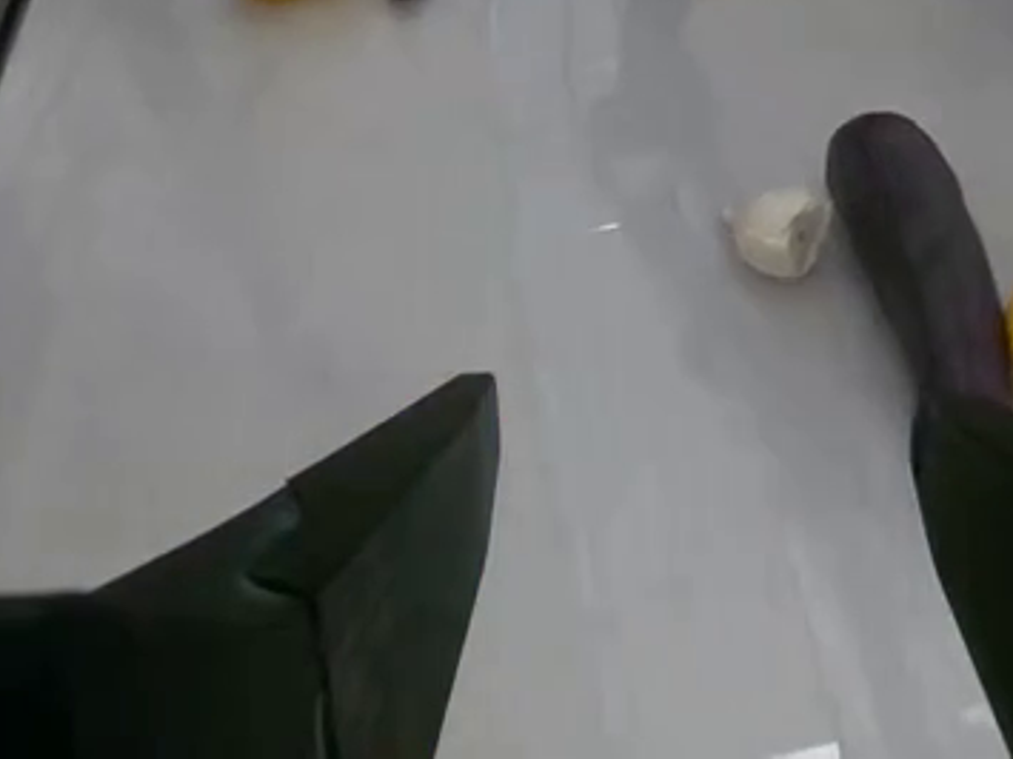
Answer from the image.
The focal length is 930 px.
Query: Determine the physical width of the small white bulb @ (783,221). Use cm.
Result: roughly 3.3 cm
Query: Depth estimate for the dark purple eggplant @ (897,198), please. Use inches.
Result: Somewhere near 12.1 in.
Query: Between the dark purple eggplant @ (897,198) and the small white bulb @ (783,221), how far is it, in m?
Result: It comes to 0.038 m.
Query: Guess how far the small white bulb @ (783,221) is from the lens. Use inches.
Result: Close to 12.4 in.
